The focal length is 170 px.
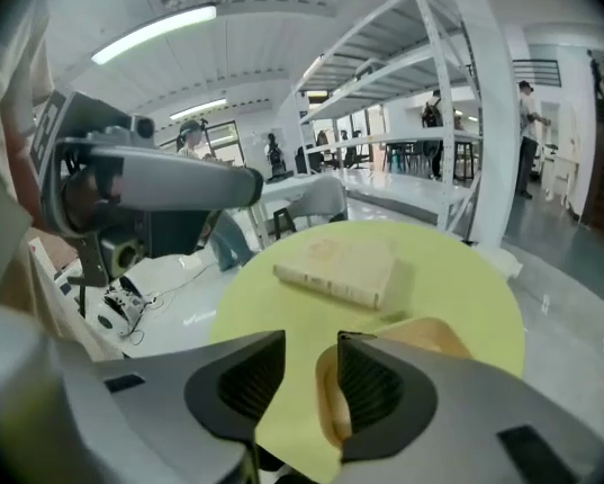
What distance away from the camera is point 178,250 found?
130 millimetres

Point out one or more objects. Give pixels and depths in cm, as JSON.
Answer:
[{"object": "box", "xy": [342, 267], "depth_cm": 29.4}]

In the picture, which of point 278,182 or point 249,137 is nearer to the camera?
point 278,182

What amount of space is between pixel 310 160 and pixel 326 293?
9.272ft

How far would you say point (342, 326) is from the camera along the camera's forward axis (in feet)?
0.780

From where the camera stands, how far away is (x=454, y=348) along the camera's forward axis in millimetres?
138

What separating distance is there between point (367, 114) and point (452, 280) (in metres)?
7.237

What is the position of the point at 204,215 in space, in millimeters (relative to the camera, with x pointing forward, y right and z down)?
(118, -74, -20)

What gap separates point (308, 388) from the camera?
6.64 inches

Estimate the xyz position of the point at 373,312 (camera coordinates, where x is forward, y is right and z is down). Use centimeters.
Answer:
(24.5, 11.5, 11.3)

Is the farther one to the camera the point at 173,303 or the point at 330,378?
the point at 173,303

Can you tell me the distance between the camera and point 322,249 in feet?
1.168

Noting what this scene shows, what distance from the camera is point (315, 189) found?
46.04 inches

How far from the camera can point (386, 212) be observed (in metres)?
1.902

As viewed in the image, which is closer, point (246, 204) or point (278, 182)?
point (246, 204)

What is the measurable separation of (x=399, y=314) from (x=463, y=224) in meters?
1.554

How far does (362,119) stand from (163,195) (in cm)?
737.4

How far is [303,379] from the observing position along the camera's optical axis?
0.180 meters
